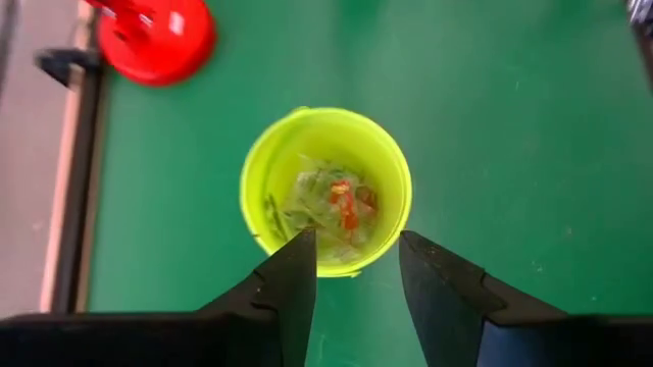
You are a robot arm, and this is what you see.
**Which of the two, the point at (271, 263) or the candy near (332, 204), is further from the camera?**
The candy near (332, 204)

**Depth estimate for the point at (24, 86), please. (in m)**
About 0.447 m

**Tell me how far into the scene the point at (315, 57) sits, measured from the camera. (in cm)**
About 44.4 cm

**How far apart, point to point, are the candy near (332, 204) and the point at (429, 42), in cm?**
About 27.1 cm

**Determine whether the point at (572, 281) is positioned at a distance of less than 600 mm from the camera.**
Yes

